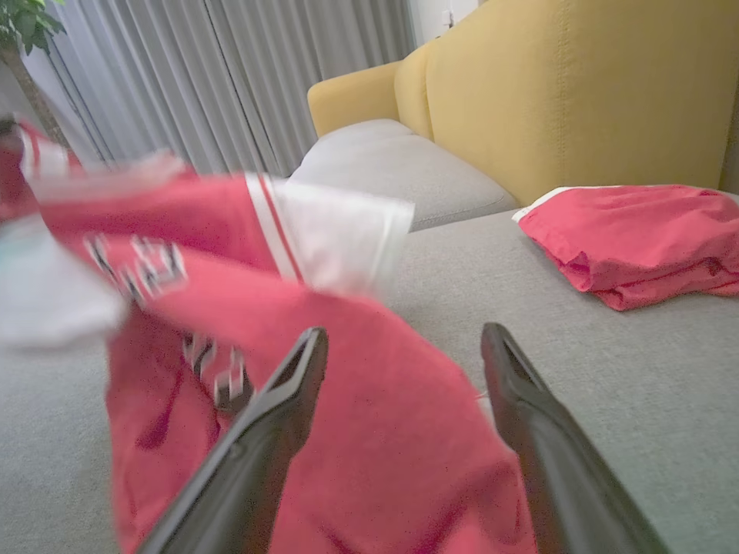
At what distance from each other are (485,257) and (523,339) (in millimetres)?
127

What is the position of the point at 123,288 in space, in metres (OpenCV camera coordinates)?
(-0.133, 0.007, 0.215)

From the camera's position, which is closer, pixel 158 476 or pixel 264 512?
pixel 264 512

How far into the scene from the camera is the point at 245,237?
254 mm

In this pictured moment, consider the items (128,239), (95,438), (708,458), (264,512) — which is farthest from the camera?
(95,438)

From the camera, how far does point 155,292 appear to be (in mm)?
199

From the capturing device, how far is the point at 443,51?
45.97 inches

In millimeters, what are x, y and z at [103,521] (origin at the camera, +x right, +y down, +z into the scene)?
(-148, 135, 206)

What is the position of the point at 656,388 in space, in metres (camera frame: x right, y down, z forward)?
(0.154, 0.060, 0.186)

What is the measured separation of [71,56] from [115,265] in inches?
168.09

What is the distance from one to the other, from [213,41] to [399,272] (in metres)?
3.748

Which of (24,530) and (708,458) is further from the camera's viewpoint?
(24,530)

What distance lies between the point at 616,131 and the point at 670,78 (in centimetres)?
9.5

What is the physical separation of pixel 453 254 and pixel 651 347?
0.643 feet

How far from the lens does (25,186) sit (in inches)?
10.37

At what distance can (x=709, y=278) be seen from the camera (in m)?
0.230

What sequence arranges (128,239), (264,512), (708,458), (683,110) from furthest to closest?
(683,110) → (128,239) → (708,458) → (264,512)

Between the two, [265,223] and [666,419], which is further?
[265,223]

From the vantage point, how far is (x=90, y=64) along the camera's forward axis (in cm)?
335.8

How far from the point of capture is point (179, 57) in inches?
132.09

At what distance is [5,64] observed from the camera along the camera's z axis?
9.137 feet

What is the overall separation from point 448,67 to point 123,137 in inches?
138.29

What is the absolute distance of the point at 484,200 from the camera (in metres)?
0.662
